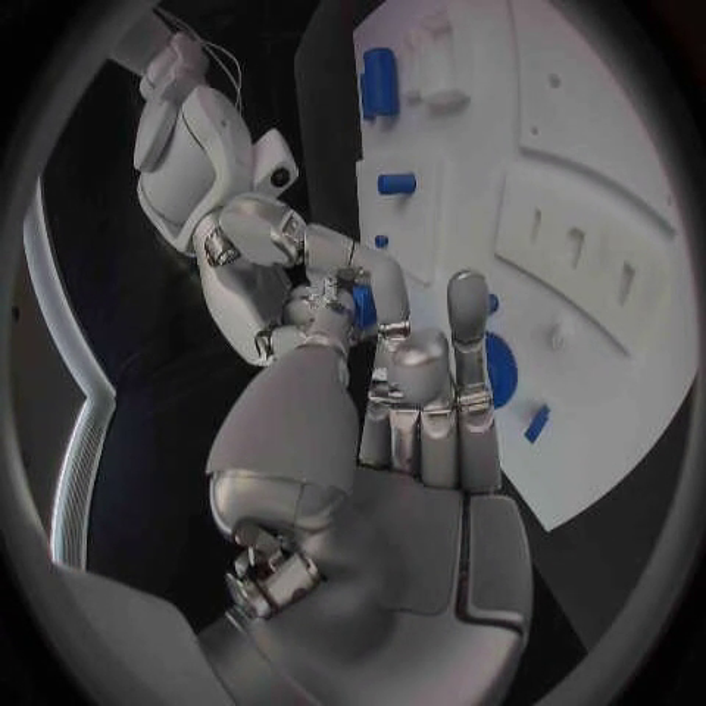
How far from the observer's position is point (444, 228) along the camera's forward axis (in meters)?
0.166

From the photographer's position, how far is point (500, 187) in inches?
4.11

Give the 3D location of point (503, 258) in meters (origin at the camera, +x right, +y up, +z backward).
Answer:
(0.106, 0.054, -0.117)

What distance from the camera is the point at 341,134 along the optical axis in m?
0.262

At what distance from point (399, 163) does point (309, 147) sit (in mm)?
360

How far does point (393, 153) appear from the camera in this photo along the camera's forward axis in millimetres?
185

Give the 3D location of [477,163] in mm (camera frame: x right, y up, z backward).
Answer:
(92, 116, -113)

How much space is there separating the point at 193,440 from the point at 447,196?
3.887 feet

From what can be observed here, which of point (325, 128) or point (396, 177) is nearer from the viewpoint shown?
point (396, 177)

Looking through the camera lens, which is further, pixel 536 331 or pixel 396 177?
pixel 396 177

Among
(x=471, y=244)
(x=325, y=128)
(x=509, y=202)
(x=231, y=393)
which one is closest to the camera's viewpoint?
(x=509, y=202)

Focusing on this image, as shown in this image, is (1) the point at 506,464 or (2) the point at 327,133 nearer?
(1) the point at 506,464

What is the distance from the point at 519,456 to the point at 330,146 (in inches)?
18.73

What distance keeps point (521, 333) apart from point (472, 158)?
11.6 cm

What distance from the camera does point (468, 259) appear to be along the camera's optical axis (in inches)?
6.09

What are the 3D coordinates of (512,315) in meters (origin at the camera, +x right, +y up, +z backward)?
(0.124, 0.023, -0.131)

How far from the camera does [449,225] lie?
6.31 inches

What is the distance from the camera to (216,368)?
1.054m

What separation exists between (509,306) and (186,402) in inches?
54.77

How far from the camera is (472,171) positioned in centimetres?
11.9

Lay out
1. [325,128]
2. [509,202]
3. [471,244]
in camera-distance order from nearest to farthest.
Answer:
[509,202], [471,244], [325,128]

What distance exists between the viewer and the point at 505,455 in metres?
0.168

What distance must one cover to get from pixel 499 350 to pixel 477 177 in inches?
4.47
